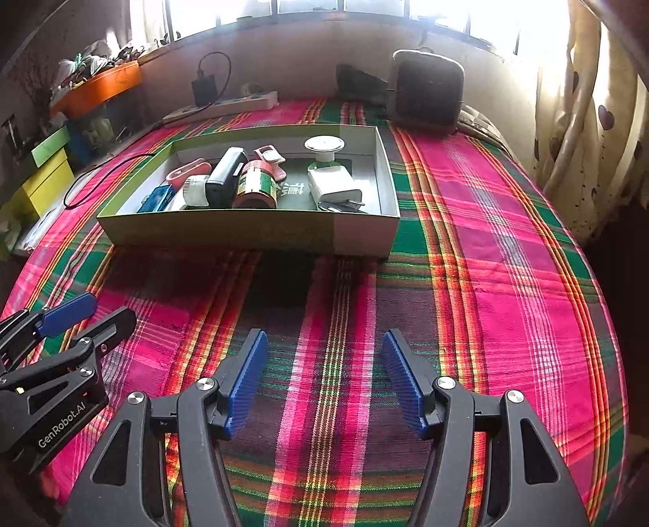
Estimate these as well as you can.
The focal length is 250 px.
Question: How far is the surface at x=335, y=147 away from the surface at x=415, y=451 (inches)? No need to be exact.
Answer: Straight line: 9in.

Question: The surface at x=351, y=405 is how far from the camera (inches)? No need to be exact.
Answer: Close to 4in.

Question: Determine whether the surface at x=179, y=326 is located at a distance greater than 2.2in from the camera. True or false?
Answer: true

Question: is the surface at x=206, y=166 closer than 20in to the camera
True or false?
Answer: true

Question: what is distance of the surface at x=415, y=451 to the camera
In inches, please. No need to be exact.
Answer: Roughly 3in.

Question: From where this photo was taken, how far away is the surface at x=335, y=147 (inches)? No need to be exact.
Answer: It's roughly 7in from the lens.

Question: is the surface at x=256, y=345 nearer to camera compared to the surface at x=410, y=263
True or false?
Answer: true

